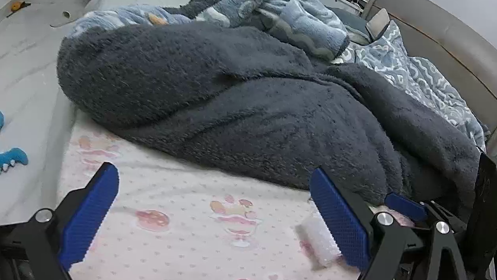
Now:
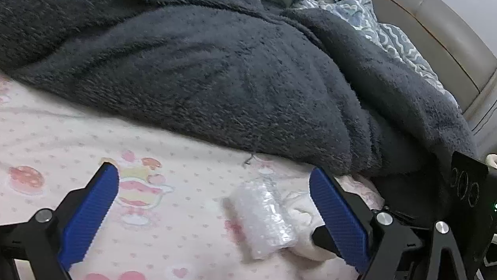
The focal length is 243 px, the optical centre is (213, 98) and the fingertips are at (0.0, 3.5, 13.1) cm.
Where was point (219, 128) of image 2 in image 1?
[294, 175]
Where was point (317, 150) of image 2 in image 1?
[361, 186]
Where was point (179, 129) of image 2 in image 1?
[263, 177]
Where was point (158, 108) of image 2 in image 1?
[251, 163]
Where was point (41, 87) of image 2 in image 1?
[151, 146]
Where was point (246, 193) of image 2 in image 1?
[314, 220]
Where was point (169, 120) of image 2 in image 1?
[256, 170]
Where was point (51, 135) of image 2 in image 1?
[169, 185]
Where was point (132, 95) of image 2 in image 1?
[232, 154]
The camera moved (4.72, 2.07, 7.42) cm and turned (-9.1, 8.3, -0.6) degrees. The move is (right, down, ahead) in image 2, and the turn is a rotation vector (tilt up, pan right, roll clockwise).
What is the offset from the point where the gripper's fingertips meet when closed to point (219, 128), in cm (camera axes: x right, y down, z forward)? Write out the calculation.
In image 1: (294, 175)
Lens distortion: too large to triangulate
Depth by eye ≈ 20.8 cm
Right of the camera = (x − centre x) × depth / focal length = (219 − 213) × 20.8 / 243 = 0.5 cm
Down from the camera = (y − centre y) × depth / focal length = (128 − 98) × 20.8 / 243 = 2.6 cm
From the fingertips = (right, down, depth) − fingertips = (0.5, 2.6, 20.8) − (0.0, 3.5, 13.1) = (0.5, -0.9, 7.7) cm
Between the fingers? no
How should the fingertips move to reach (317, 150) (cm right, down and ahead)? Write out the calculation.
In image 1: (361, 186)
Lens distortion: too large to triangulate
Depth by eye ≈ 23.5 cm
Right of the camera ≈ 10.9 cm
Down from the camera ≈ 5.4 cm
From the fingertips = (right, down, depth) − fingertips = (10.9, 5.4, 23.5) − (0.0, 3.5, 13.1) = (10.9, 1.9, 10.4) cm
Between the fingers? no
